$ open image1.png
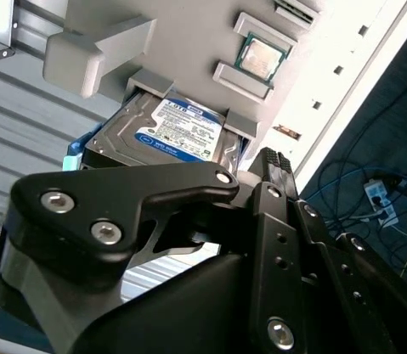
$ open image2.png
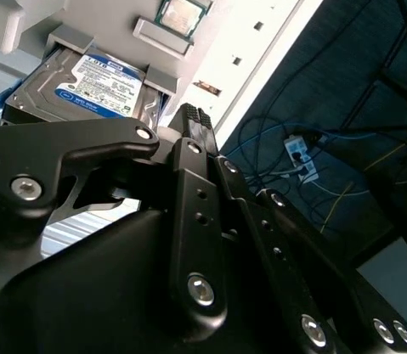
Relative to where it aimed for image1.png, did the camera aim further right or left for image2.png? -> right
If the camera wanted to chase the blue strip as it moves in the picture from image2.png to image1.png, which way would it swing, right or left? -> right
